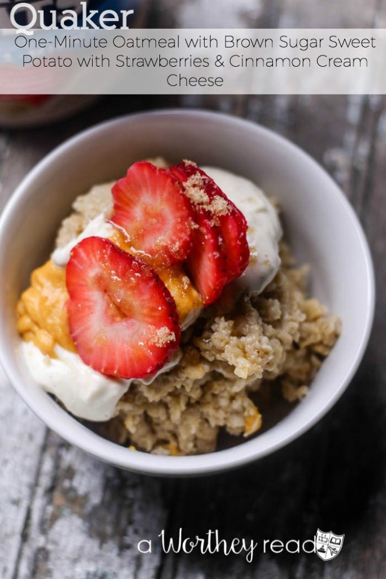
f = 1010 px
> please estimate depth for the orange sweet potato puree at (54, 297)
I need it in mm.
319
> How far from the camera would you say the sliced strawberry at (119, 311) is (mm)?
308
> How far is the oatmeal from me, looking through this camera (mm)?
297
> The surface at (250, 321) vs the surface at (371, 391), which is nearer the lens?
surface at (250, 321)
